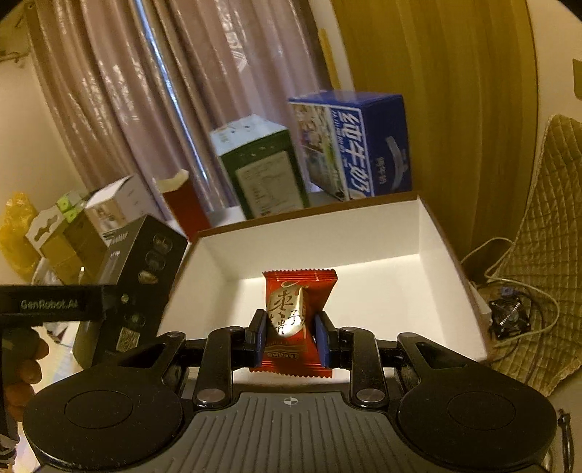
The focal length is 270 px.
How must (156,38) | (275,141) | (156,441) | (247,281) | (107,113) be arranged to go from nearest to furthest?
(156,441) < (275,141) < (247,281) < (156,38) < (107,113)

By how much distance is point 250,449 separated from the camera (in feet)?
0.13

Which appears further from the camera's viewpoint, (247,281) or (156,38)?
(156,38)

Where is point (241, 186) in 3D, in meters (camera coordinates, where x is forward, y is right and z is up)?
(0.461, -0.083, 0.111)

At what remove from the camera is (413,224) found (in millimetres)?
369

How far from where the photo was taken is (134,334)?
6.14 inches

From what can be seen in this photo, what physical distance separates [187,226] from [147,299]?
0.47 metres

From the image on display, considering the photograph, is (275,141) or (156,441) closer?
(156,441)

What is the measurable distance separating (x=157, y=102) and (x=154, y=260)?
146.3 centimetres

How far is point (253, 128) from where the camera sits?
49.5 cm

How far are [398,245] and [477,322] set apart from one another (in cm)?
22.1

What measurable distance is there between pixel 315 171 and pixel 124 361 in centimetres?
61.3

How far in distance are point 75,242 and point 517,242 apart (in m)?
1.73

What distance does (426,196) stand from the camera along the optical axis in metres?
0.61

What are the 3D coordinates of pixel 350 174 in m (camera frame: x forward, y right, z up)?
(0.481, 0.114, 0.141)

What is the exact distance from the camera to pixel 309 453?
40 millimetres

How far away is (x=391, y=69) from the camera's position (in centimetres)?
43.8

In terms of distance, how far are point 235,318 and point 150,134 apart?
142.3cm

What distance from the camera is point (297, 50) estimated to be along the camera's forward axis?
1.05m

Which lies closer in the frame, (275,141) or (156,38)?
(275,141)

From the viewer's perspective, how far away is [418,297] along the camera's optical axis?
34.9 cm

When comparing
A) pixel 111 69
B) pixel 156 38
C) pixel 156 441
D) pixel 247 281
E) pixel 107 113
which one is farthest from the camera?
pixel 107 113

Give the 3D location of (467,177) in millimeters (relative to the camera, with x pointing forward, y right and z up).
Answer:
(567, 456, 188)
